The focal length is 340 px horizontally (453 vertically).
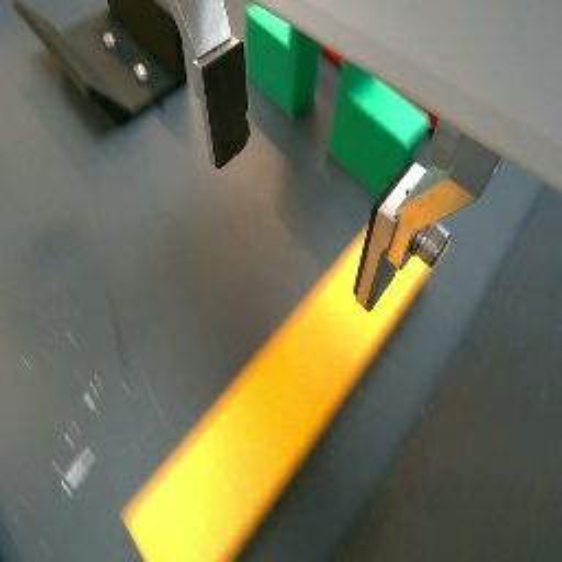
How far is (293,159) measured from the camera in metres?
0.278

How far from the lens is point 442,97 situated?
62 mm

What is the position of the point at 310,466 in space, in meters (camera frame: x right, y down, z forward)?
(0.019, 0.075, 0.184)

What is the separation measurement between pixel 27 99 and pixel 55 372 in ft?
0.658

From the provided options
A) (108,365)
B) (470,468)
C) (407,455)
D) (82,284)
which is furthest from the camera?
(82,284)

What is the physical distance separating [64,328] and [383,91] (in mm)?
245

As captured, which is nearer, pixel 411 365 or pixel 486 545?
pixel 486 545

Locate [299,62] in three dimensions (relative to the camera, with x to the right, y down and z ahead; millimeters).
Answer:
(20, -131, 272)

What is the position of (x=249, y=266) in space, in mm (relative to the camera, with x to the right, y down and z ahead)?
(-17, -7, 233)

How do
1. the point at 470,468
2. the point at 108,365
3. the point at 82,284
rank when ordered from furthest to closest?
the point at 82,284
the point at 108,365
the point at 470,468

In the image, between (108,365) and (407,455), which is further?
(108,365)

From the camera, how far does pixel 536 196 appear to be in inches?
10.85

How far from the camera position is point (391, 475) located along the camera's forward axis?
0.174m

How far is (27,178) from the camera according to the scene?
254mm

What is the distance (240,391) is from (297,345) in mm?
33

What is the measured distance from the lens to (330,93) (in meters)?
0.315

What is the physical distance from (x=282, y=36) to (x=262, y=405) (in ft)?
0.720

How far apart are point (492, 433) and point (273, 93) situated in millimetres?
252

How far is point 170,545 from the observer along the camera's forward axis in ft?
0.440

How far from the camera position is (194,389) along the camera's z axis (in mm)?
197

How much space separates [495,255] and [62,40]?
1.254 ft

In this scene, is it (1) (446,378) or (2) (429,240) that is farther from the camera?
(1) (446,378)

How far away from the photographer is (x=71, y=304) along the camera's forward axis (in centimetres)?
21.5
